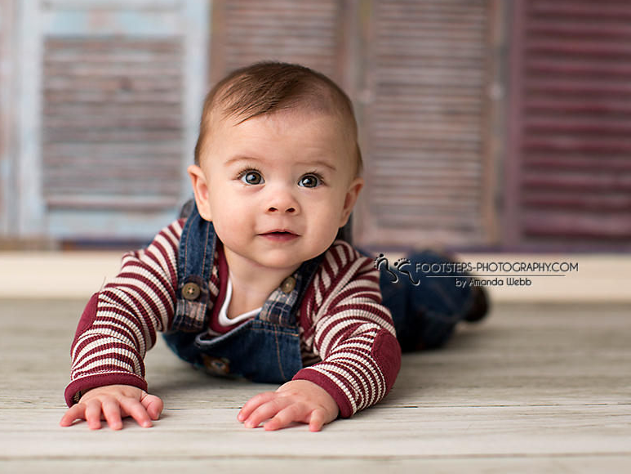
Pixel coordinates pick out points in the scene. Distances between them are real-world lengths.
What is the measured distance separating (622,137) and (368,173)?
3.12 ft

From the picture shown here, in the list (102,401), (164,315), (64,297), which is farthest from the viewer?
(64,297)

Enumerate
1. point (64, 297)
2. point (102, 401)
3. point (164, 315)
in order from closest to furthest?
point (102, 401), point (164, 315), point (64, 297)

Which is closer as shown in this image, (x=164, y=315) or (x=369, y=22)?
(x=164, y=315)

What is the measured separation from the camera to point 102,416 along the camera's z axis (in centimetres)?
59

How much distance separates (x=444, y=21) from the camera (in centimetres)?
216

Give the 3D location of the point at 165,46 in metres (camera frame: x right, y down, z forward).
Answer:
(-0.54, -0.68, 2.09)

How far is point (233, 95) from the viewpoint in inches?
26.2

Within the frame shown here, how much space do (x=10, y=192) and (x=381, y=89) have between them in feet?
4.56

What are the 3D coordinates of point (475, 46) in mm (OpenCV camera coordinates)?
(595, -709, 2158)

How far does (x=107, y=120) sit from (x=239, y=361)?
1611mm

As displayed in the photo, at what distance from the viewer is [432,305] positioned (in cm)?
105

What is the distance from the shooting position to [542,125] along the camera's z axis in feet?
7.04

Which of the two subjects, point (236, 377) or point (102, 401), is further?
point (236, 377)

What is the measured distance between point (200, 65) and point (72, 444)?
5.84ft

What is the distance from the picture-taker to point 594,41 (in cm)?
216

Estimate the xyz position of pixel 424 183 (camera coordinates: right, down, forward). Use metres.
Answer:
(0.40, -0.20, 2.16)

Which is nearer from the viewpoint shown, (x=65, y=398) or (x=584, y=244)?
(x=65, y=398)

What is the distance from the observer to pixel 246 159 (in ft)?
2.10

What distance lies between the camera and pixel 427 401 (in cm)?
71

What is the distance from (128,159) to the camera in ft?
6.91

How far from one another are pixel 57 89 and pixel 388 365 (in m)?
1.87

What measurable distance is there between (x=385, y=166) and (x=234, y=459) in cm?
176
